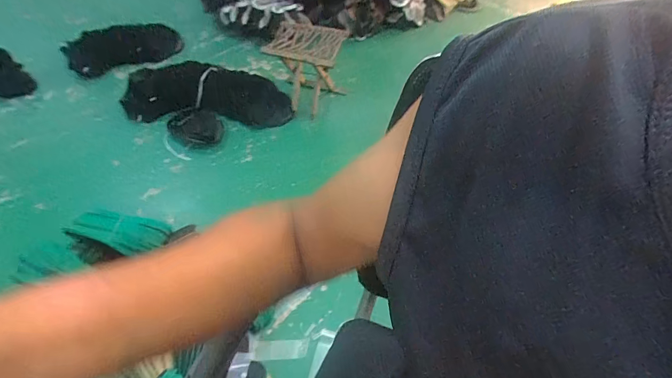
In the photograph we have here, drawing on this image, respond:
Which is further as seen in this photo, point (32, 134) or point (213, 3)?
point (213, 3)

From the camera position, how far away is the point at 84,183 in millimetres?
1235

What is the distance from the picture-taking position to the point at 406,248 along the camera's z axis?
235mm

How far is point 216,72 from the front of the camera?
4.626ft

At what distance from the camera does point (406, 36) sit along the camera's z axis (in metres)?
2.00

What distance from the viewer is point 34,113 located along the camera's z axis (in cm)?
138.6

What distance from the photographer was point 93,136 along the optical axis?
133.4 centimetres

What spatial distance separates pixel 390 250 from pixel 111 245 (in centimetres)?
104.5

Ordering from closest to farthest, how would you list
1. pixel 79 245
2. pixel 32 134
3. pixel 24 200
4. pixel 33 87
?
pixel 79 245 < pixel 24 200 < pixel 32 134 < pixel 33 87

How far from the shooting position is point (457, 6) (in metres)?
2.21

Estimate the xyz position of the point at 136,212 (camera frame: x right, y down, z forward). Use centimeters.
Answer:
(-66.6, 7.8, 124.8)

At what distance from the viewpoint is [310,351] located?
988 millimetres

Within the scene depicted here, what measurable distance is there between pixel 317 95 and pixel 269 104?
219mm

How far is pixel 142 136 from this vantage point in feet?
4.44

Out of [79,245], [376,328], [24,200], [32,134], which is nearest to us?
[376,328]

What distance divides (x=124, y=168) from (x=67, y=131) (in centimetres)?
28.2

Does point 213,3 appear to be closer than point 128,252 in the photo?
No

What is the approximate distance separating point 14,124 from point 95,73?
39.4cm

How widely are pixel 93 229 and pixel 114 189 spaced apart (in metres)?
0.24

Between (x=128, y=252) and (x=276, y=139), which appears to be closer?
(x=128, y=252)

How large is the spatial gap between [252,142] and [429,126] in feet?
4.17

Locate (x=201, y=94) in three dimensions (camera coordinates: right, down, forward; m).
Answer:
(-0.515, -0.360, 1.427)

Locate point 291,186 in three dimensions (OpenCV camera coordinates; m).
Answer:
(-0.163, -0.009, 1.367)
